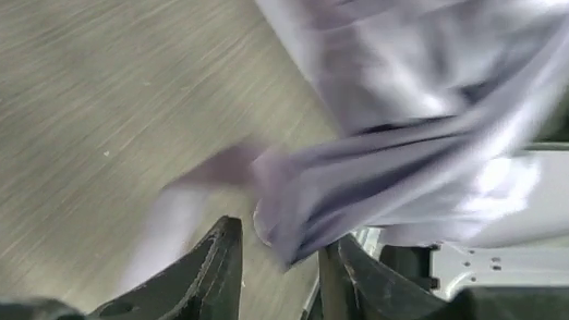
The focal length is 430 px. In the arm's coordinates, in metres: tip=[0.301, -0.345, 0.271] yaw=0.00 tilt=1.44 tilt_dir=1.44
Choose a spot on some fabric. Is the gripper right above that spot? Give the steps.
Fabric: pixel (294, 226)
Where the gripper would land: (280, 226)
Gap right in the image ≈ -0.012 m (as if seen from straight overhead; perspective puts the point's pixel right of the landing spot)
Gap up in the image ≈ -0.008 m
Image right, in the arm's axes = (cos(yaw), sin(yaw)) = (cos(0.00), sin(0.00)) = (1.000, 0.000)
Image up, in the arm's axes = (-sin(yaw), cos(yaw)) = (0.000, 1.000)
Move = gap right · image right + gap up · image up = -0.012 · (1.000, 0.000) + (-0.008) · (0.000, 1.000) = (-0.012, -0.008) m
New position = tip + move = (0.301, -0.345) + (-0.012, -0.008) = (0.289, -0.353) m
Length of the move = √((-0.012)² + (-0.008)²) = 0.014 m
Lined up (within 0.02 m)? 0.014 < 0.02, so yes
